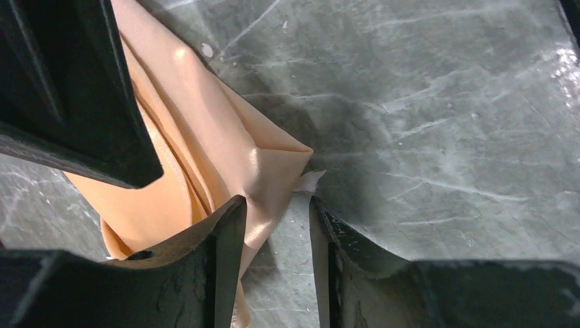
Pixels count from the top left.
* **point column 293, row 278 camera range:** 171 mm
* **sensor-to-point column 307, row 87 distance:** 140 mm
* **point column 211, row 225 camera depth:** 99 mm
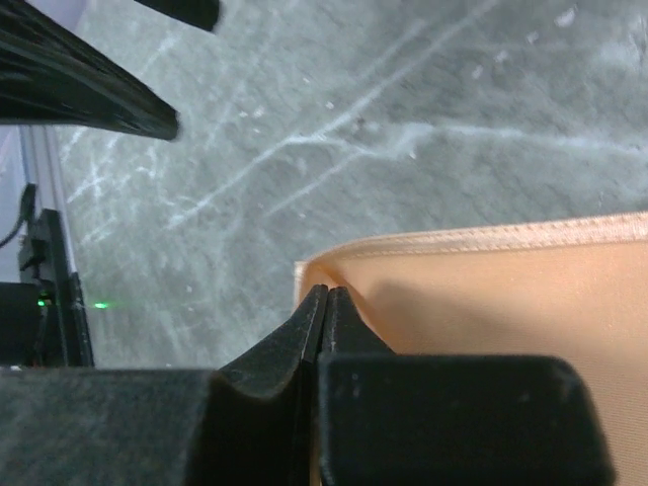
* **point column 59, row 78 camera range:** 111 mm
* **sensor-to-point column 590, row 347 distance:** 113 mm
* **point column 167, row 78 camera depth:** 299 mm
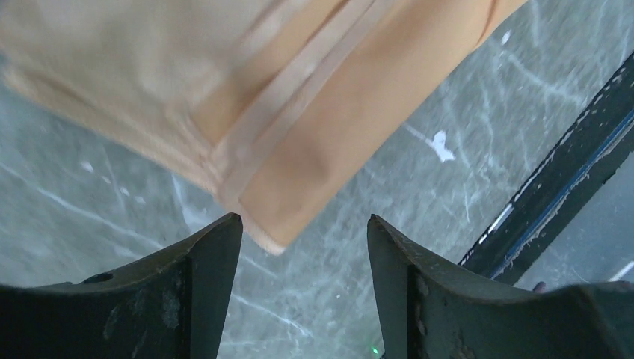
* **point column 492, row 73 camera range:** 226 mm
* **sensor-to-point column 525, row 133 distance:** 270 mm
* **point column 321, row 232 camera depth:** 238 mm
